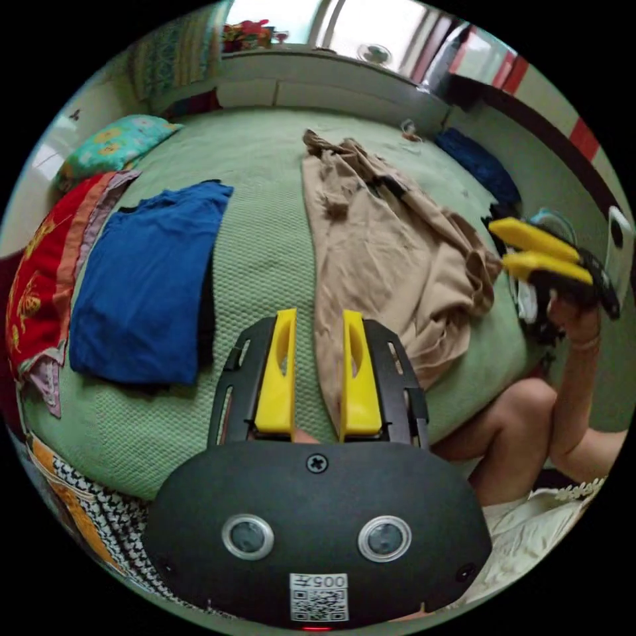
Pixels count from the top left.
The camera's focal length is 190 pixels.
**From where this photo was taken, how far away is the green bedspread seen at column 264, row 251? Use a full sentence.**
In this image, the depth of the green bedspread seen at column 264, row 251 is roughly 29 centimeters.

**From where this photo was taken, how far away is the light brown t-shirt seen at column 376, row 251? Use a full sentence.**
In this image, the depth of the light brown t-shirt seen at column 376, row 251 is roughly 34 centimeters.

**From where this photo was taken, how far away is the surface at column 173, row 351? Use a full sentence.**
In this image, the depth of the surface at column 173, row 351 is roughly 20 centimeters.

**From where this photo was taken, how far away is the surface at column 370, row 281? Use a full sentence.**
In this image, the depth of the surface at column 370, row 281 is roughly 31 centimeters.

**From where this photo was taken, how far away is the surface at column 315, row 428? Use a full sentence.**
In this image, the depth of the surface at column 315, row 428 is roughly 24 centimeters.

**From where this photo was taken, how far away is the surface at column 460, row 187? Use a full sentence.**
In this image, the depth of the surface at column 460, row 187 is roughly 64 centimeters.

